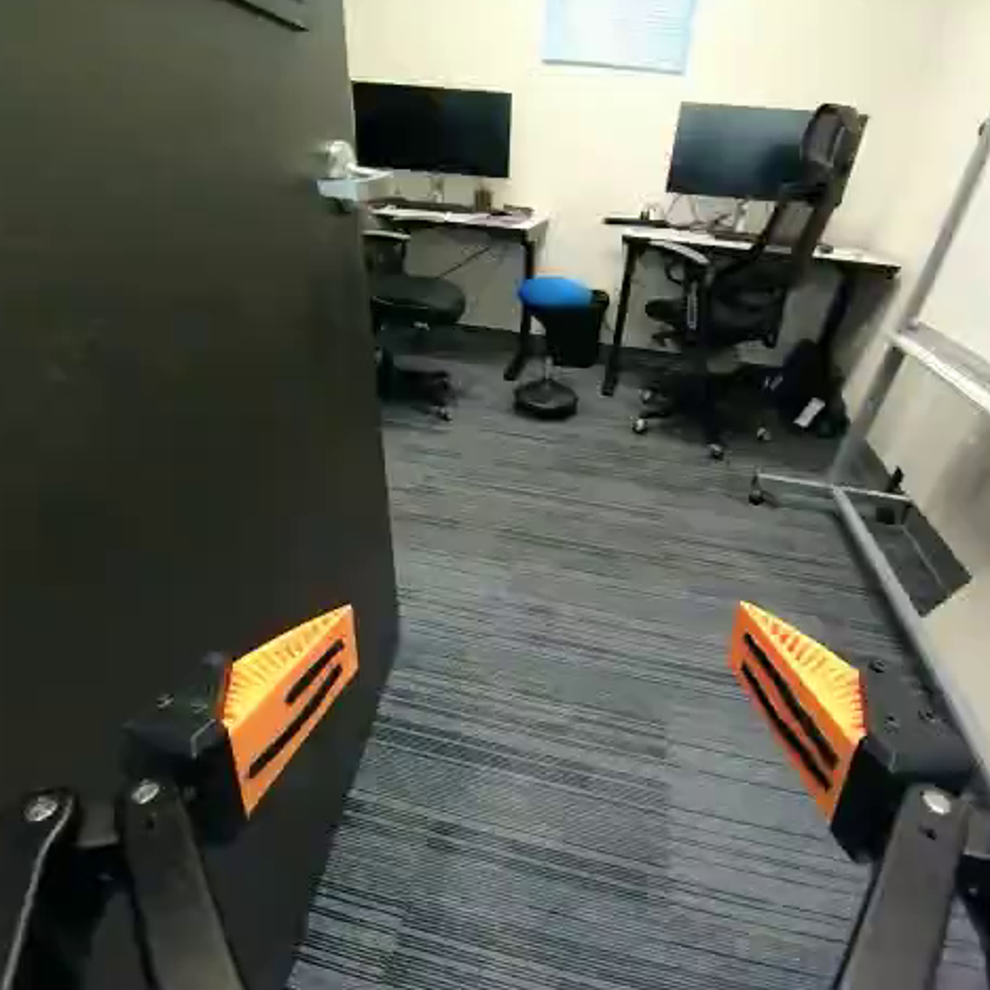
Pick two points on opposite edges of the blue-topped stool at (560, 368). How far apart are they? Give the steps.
Physical span ≈ 62.3 cm
Endpoints: (558, 418), (564, 279)
Apparent span = √((564 - 558)² + (418 - 279)²) = 139 px
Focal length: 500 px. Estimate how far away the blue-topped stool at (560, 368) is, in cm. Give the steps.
Distance from the camera = focal length · physical span / apparent span = 500 · 62.3 / 139 = 224.1 cm
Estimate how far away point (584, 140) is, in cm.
267.1
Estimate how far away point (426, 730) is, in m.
1.098
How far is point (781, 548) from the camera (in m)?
1.726
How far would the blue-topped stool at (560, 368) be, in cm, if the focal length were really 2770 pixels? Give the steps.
Distance from the camera = focal length · physical span / apparent span = 2770 · 62.3 / 139 = 1241.5 cm
